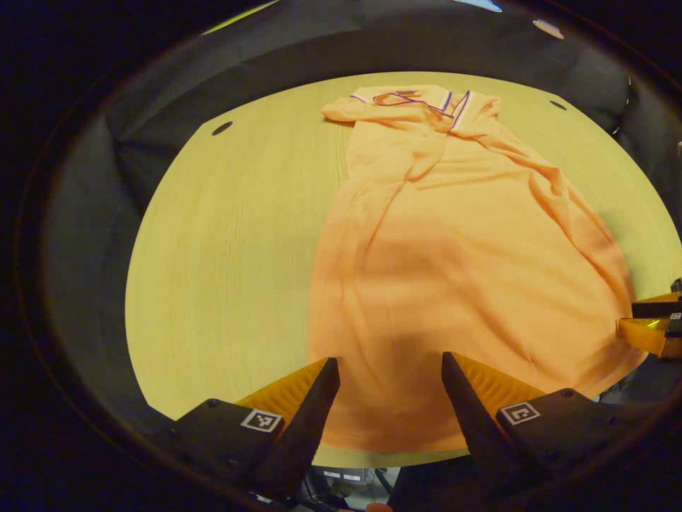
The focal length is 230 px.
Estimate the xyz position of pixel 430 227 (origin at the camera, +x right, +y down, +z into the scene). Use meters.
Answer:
(0.072, -0.027, 0.172)

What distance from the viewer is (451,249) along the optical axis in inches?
6.28

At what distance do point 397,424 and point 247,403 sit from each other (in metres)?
0.11

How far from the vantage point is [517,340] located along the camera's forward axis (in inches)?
4.58

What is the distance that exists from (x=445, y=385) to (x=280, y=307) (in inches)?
5.63

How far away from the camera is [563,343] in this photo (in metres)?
0.10

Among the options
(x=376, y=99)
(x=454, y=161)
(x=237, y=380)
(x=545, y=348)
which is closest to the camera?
(x=545, y=348)

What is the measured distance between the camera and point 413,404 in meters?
0.12

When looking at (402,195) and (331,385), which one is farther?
(402,195)

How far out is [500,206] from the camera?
0.16 m

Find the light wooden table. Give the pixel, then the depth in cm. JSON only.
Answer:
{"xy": [229, 249], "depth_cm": 22.9}

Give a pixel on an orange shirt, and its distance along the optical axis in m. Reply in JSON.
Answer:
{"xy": [456, 249], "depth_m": 0.158}

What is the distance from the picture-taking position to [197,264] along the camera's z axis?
23.5 cm

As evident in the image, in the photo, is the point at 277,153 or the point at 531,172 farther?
the point at 277,153

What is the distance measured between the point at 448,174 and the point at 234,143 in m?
0.39

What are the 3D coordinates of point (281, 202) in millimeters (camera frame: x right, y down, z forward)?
(-67, -66, 238)

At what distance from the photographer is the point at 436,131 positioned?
220mm

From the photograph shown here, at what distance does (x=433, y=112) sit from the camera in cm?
21.8

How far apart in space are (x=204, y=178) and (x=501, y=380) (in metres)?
0.47
